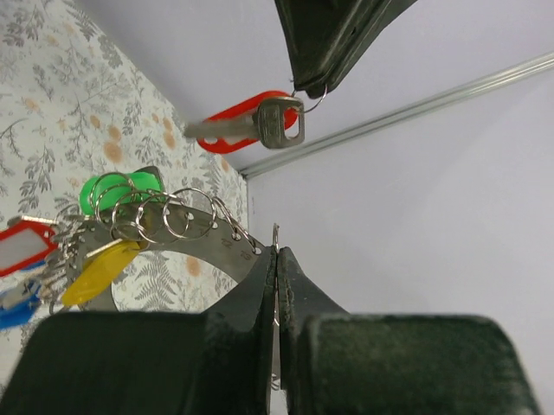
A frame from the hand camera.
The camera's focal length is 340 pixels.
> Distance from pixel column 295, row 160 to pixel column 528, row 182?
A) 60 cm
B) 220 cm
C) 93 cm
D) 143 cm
A)
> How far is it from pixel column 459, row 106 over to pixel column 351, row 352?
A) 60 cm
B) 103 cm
B)
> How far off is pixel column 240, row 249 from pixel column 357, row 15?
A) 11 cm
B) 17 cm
A)
